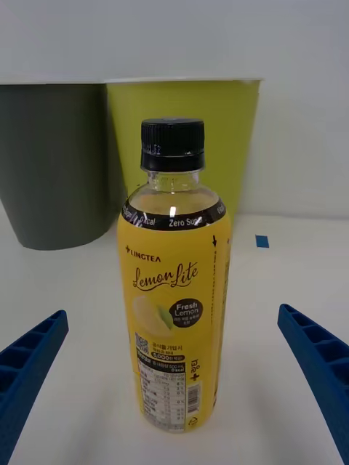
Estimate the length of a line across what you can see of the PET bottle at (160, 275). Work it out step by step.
Actual size ≈ 5.7 cm
Edge pixels: (121, 275), (227, 275)
Size in pixels = 227 - 121 = 106 px
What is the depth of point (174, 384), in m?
0.173
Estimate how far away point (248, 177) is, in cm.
51.2
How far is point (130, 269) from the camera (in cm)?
14.4
